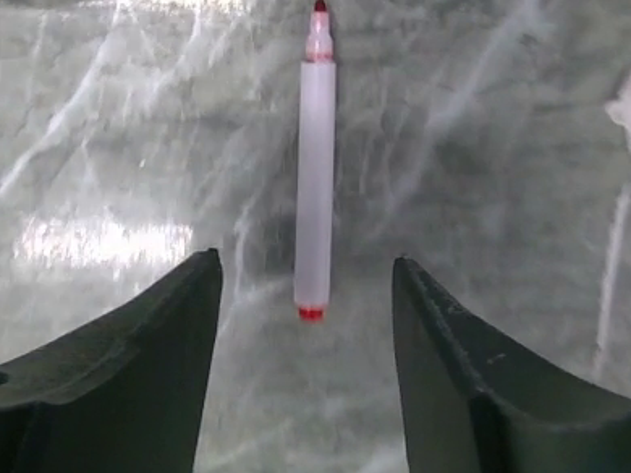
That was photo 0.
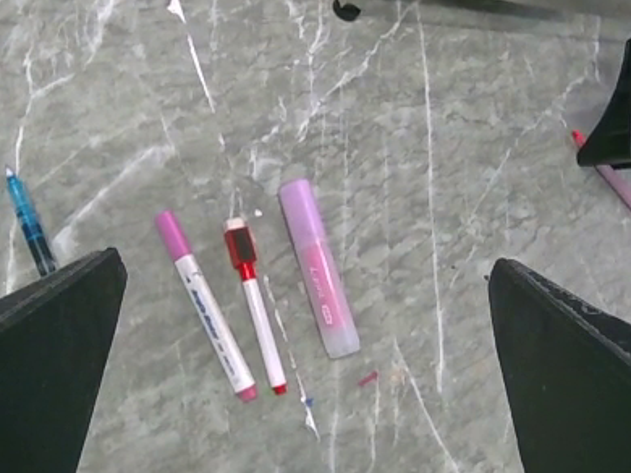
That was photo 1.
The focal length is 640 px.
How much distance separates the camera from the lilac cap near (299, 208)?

41.7 centimetres.

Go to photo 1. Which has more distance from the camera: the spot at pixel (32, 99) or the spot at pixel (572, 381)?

The spot at pixel (32, 99).

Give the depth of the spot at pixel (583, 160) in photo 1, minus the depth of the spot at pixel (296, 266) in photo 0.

37.8 centimetres.

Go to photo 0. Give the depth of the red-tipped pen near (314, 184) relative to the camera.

17.2 centimetres.

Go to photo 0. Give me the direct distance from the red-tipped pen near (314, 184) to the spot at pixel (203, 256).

4.2 centimetres.

